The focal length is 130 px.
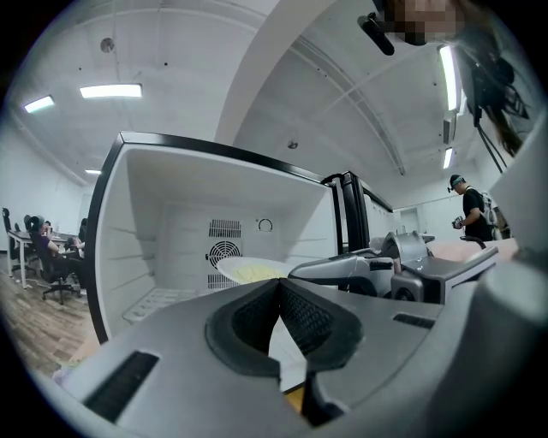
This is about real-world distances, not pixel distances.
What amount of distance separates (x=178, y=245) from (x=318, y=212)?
1.121 feet

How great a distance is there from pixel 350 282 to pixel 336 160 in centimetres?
398.3

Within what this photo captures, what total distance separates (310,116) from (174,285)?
3.072 metres

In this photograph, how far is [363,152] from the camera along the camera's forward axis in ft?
9.727

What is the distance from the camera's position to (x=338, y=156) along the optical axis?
10.353ft

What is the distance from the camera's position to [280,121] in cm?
226.4

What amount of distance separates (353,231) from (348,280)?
12.9 centimetres

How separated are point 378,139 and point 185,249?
4.055 meters

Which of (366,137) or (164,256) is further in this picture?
(366,137)

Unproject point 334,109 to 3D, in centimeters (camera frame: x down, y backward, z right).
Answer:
(-208.8, -192.8, 113.2)

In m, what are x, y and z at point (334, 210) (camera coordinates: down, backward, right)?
(-0.015, -0.251, 0.120)

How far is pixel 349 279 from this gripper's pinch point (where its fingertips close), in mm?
67

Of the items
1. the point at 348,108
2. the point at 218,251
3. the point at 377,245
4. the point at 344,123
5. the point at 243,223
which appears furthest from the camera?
the point at 344,123

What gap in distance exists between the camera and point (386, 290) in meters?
0.090

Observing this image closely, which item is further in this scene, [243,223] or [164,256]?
[243,223]

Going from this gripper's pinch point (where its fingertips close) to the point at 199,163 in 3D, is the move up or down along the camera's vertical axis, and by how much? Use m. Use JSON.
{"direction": "up", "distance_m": 0.129}

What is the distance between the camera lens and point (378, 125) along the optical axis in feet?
6.664

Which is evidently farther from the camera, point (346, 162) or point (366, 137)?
point (346, 162)

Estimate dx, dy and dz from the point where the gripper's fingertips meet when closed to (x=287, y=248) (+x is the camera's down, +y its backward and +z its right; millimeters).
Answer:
(36, -260, 26)

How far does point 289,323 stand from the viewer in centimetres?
8.8

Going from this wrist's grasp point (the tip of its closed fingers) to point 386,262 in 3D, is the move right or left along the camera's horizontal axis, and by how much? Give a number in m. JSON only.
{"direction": "right", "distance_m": 0.099}

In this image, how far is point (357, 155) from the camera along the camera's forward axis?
3.081 metres

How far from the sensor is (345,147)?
288.1 centimetres

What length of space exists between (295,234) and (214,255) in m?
0.219

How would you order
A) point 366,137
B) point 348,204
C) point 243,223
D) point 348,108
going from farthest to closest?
1. point 366,137
2. point 348,108
3. point 243,223
4. point 348,204

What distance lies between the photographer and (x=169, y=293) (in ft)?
0.722

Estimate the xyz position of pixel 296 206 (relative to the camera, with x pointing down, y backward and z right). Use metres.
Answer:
(-0.030, -0.330, 0.055)
